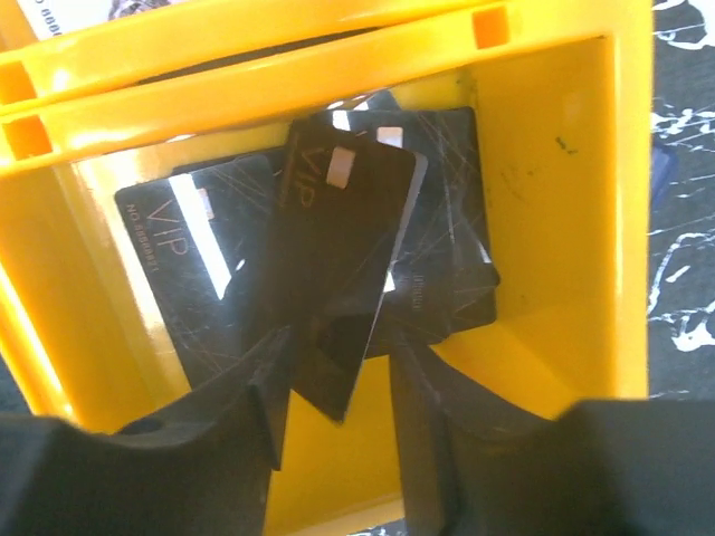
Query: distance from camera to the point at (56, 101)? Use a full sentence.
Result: The point at (56, 101) sits 86 millimetres from the camera.
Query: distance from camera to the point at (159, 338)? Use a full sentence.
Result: The point at (159, 338) sits 182 millimetres from the camera.
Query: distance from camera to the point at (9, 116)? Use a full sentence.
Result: The point at (9, 116) sits 85 millimetres from the camera.
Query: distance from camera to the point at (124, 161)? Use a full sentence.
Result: The point at (124, 161) sits 160 millimetres from the camera.
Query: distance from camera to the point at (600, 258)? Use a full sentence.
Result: The point at (600, 258) sits 118 millimetres from the camera.
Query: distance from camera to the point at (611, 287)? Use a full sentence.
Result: The point at (611, 287) sits 119 millimetres from the camera.
